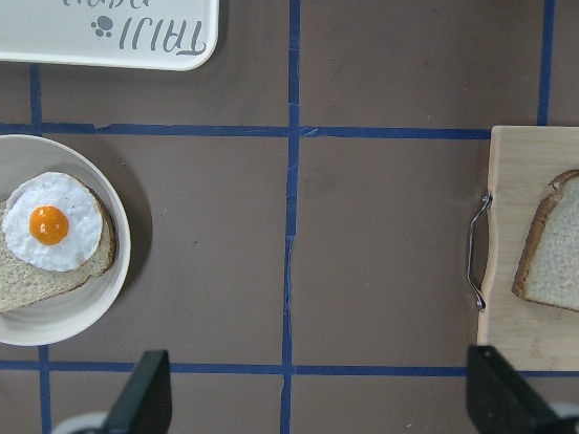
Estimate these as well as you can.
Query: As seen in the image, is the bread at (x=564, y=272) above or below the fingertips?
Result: above
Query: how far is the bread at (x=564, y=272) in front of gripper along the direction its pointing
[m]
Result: roughly 0.302 m
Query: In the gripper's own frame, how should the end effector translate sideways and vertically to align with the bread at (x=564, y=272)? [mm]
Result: 261 mm to the right, then 62 mm down
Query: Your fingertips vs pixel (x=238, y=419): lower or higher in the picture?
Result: higher
